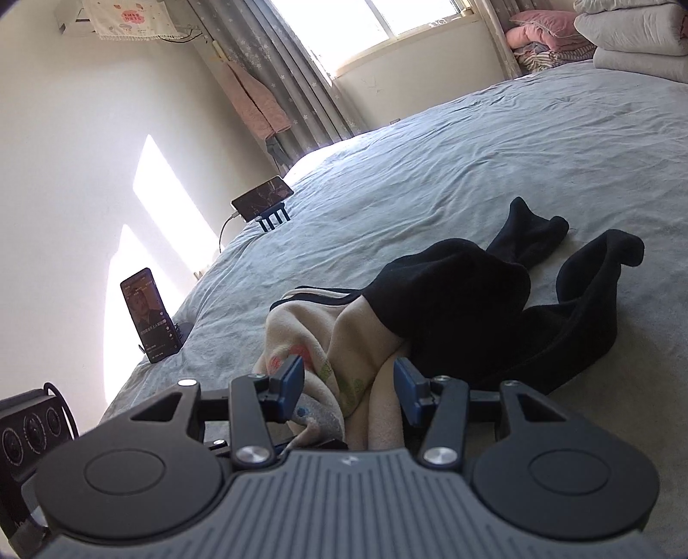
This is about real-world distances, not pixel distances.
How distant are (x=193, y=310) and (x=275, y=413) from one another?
0.588 metres

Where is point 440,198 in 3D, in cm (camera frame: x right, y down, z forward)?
(14.0, -13.0, 45.3)

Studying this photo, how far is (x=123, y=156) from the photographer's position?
1.207 metres

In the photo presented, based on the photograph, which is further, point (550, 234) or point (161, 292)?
point (161, 292)

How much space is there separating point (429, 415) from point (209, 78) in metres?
2.859

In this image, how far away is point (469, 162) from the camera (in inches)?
19.67

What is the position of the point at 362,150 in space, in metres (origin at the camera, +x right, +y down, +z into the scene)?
(0.060, -0.528, 1.168)

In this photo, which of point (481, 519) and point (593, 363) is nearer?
point (481, 519)

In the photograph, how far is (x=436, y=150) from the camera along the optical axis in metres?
0.675

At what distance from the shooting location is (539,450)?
5.1 centimetres

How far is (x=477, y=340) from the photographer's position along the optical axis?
0.189 metres

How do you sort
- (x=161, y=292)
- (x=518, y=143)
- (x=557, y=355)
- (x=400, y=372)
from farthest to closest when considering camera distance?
(x=161, y=292), (x=518, y=143), (x=557, y=355), (x=400, y=372)

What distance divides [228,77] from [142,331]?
2254mm

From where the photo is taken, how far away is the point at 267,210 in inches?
31.54

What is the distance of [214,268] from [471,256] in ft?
2.309

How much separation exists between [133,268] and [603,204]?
151.0 centimetres

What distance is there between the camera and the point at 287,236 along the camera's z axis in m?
0.679

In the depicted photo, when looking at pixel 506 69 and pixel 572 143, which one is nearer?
pixel 572 143

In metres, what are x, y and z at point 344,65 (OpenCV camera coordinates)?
(-0.020, -1.677, 2.020)

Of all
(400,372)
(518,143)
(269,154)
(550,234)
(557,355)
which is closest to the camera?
(400,372)

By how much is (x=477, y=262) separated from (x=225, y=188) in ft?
6.752

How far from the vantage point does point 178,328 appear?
1.837 ft

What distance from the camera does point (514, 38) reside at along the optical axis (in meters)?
1.441
